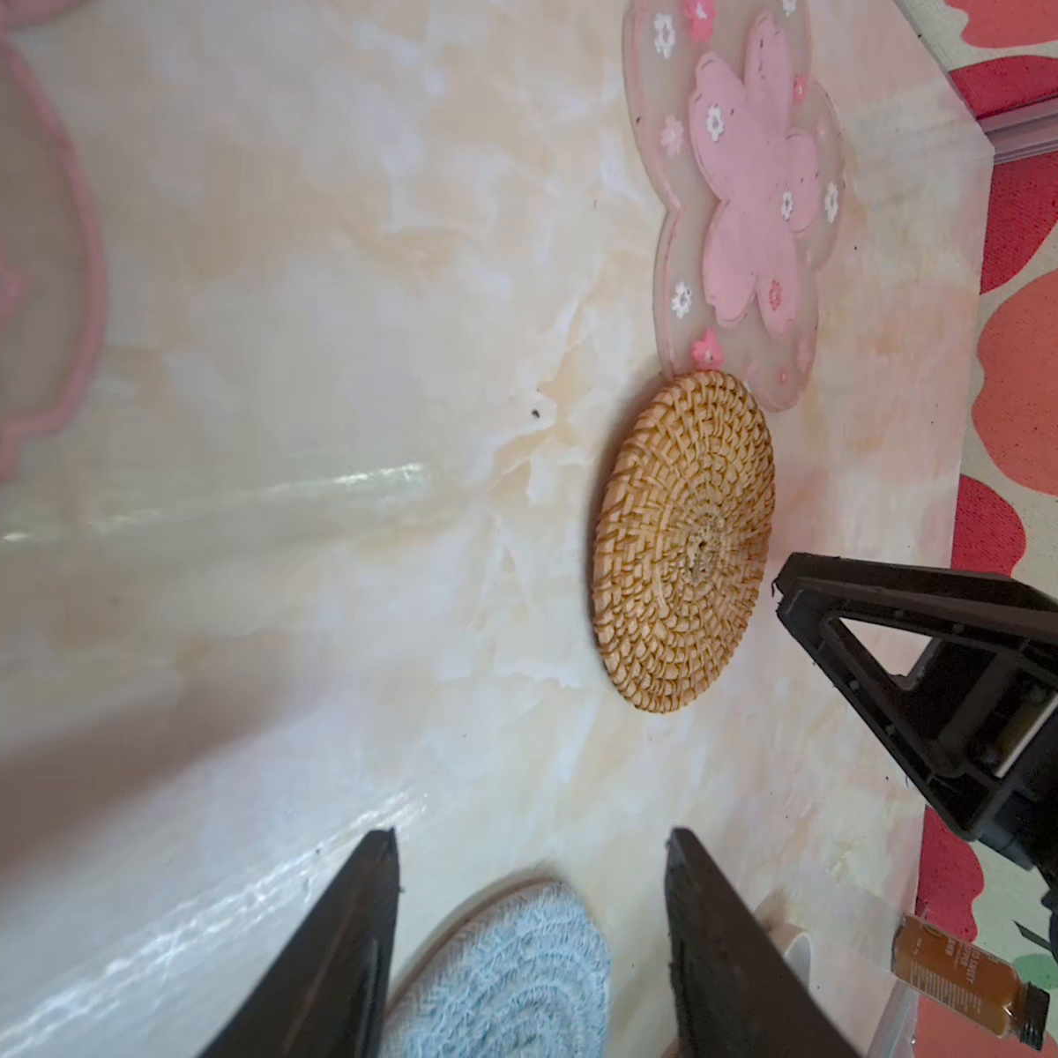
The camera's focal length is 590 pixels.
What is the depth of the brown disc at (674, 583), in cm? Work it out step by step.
Actual span ≈ 10.4 cm
Opposite edges: (656, 712), (706, 372)
Span in pixels = √((706 − 656)² + (712 − 372)²) = 344 px
Depth = focal length × actual span ÷ span in pixels = 590 × 10.4 ÷ 344 = 17.8 cm
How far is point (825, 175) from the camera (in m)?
0.252
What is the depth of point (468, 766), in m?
0.144
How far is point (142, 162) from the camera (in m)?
0.085
